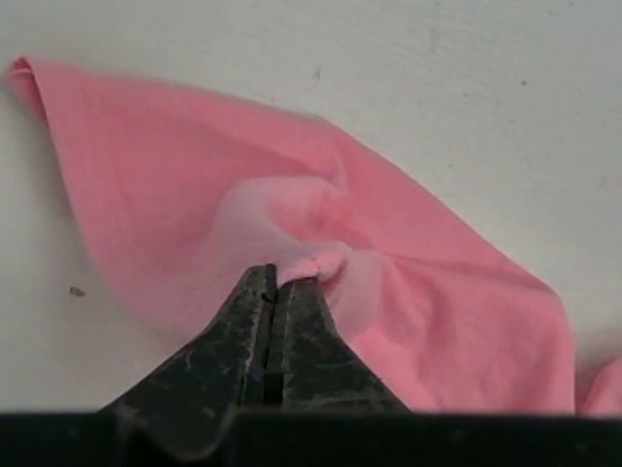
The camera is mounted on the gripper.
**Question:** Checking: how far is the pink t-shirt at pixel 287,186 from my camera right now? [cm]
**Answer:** 34.1 cm

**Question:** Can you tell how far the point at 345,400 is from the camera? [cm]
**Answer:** 8.6 cm

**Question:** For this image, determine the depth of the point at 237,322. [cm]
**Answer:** 11.4 cm

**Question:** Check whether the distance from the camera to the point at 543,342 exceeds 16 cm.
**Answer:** yes

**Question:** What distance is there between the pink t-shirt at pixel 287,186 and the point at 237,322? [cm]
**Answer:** 23.0 cm

